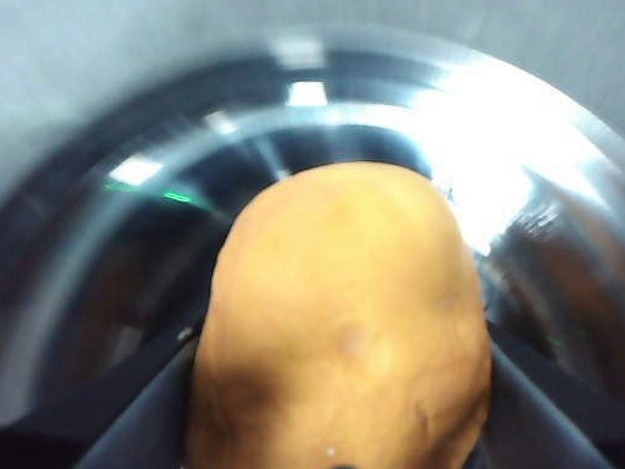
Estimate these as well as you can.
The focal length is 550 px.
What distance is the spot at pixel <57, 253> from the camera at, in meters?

0.209 meters

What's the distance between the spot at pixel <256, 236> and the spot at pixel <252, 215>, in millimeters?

7 millimeters

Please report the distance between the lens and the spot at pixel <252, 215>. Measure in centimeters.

10.5 centimeters

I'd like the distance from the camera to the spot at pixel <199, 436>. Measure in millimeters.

101 millimeters

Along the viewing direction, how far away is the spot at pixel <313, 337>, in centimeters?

8.6 centimeters

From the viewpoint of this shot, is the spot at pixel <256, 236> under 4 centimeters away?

no

